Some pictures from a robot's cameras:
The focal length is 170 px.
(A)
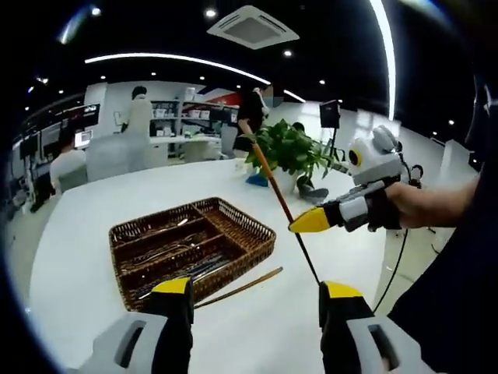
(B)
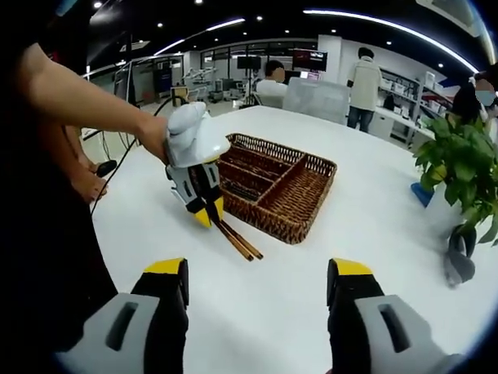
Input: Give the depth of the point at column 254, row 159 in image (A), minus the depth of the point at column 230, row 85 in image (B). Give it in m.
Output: -3.993
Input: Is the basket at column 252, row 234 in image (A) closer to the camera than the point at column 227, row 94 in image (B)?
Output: yes
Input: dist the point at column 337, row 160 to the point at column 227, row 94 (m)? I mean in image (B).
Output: 4.998
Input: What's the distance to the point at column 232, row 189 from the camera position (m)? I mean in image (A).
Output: 0.726
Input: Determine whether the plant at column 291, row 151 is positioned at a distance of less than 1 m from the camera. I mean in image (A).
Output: yes
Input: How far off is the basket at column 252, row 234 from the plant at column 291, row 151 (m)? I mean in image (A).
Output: 0.355
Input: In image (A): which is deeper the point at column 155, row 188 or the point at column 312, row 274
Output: point at column 155, row 188
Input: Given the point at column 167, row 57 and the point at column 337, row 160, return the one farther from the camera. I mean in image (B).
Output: point at column 167, row 57
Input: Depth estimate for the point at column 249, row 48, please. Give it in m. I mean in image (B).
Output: 4.143
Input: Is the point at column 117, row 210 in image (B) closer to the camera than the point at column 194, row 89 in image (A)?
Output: yes
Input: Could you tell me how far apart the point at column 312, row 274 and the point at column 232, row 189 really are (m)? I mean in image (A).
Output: 0.506
